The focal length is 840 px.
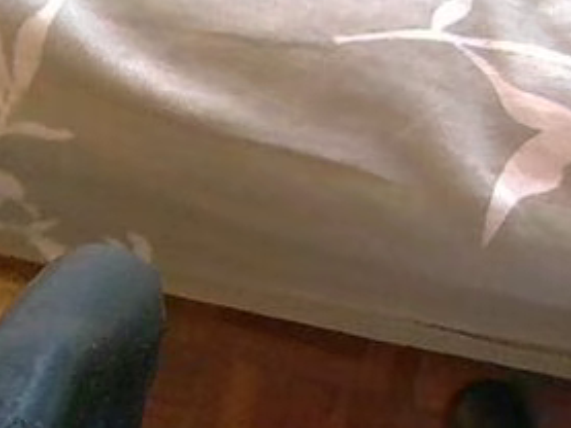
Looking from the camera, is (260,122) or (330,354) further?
(330,354)

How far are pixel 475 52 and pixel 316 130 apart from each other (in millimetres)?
58

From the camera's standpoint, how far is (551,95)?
259 millimetres

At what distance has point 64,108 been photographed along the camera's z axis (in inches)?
11.65

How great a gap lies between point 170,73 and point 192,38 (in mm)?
14

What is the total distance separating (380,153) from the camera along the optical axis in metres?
0.277

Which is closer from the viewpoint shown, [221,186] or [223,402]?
[221,186]

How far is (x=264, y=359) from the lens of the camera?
2.299ft

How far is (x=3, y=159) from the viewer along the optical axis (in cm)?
32.5

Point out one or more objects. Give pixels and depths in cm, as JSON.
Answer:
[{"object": "beige leaf-print bedsheet", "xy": [506, 31], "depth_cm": 26.1}]

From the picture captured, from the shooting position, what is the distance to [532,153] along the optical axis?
265 mm

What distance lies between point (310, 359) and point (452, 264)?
41.7 centimetres

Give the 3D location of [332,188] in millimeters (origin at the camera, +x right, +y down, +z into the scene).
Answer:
(17, -8, 289)

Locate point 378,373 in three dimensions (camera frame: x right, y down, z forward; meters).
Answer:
(0.078, 0.137, 0.688)

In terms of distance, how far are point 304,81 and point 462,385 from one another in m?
0.472

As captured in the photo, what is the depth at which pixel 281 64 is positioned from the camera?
0.274 meters

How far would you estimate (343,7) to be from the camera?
26.9 centimetres
